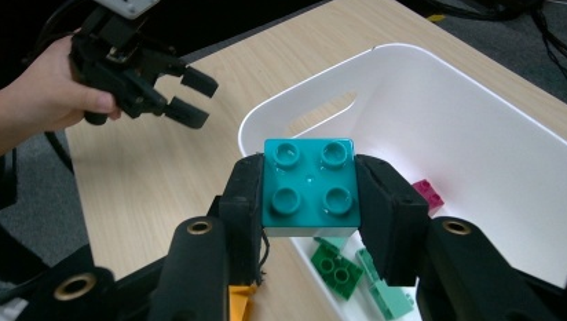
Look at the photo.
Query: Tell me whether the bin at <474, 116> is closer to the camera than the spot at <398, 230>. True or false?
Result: False
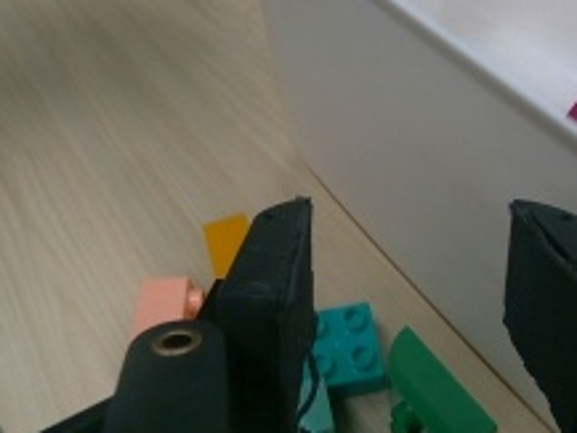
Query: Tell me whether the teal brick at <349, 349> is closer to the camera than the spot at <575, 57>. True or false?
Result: True
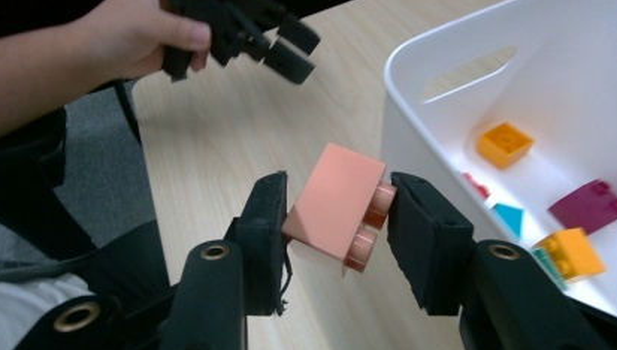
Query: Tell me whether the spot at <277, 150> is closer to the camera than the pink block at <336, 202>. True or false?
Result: False
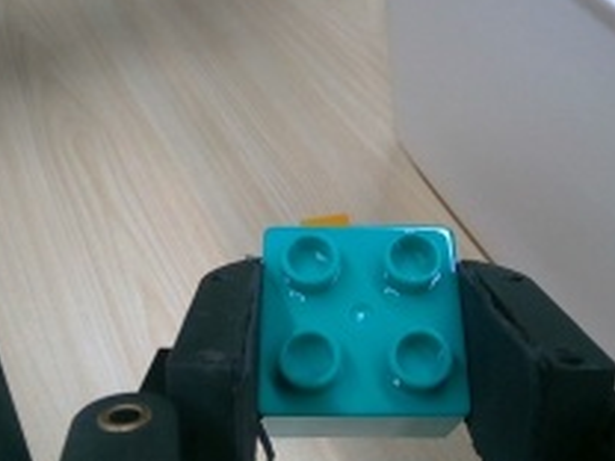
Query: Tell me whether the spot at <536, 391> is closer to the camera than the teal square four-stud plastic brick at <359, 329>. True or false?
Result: True
